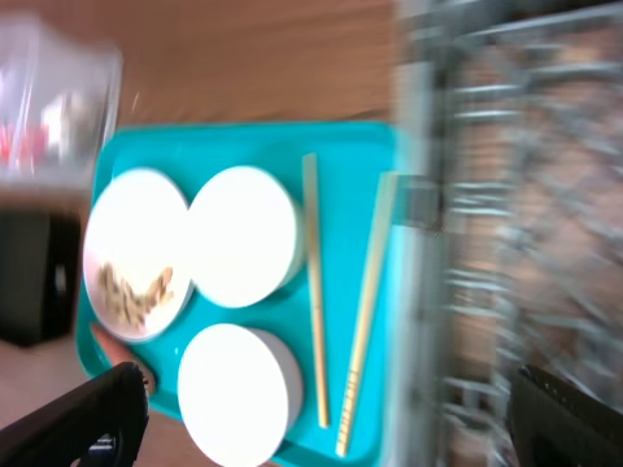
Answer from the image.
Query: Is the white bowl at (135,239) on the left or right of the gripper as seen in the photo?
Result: My answer: left.
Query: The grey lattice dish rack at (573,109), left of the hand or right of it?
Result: Right, no doubt.
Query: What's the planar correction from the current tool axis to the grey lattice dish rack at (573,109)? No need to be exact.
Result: Move the gripper 167 mm right and 28 mm up.
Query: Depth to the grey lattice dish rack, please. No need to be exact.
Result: I'd estimate 285 mm.
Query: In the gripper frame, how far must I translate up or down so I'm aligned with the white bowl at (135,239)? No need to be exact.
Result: In the gripper's own frame, the vertical correction needed to align with the white bowl at (135,239) is 139 mm down.
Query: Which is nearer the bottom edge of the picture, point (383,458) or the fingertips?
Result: Point (383,458) is closer to the bottom edge than the fingertips.
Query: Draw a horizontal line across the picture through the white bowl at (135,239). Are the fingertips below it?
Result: Yes.
